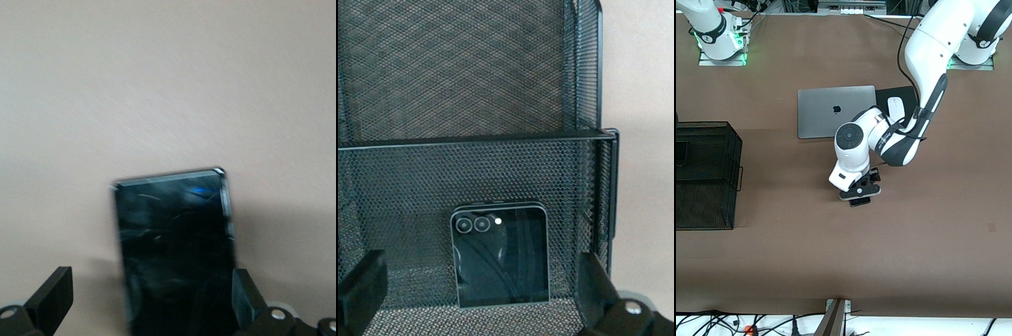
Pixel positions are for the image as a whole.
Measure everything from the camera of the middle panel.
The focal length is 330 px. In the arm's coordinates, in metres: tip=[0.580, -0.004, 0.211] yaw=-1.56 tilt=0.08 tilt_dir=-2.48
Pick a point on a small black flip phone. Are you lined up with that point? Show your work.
Small black flip phone: pixel (501, 253)
Where the gripper would land: (486, 204)
Offset right in the image ≈ 0.011 m
Offset up in the image ≈ -0.038 m
Image right, in the arm's axes = (cos(yaw), sin(yaw)) = (cos(-1.56), sin(-1.56)) = (0.011, -1.000)
Image up, in the arm's axes = (-sin(yaw), cos(yaw)) = (1.000, 0.011)
Move = offset right × image right + offset up × image up = 0.011 × (0.011, -1.000) + (-0.038) × (1.000, 0.011) = (-0.038, -0.011) m
New position = tip + move = (0.580, -0.004) + (-0.038, -0.011) = (0.542, -0.015) m
Length of the move = √((-0.038)² + (-0.011)²) = 0.040 m
Lined up (within 0.02 m)? 0.040 ≥ 0.02, so no
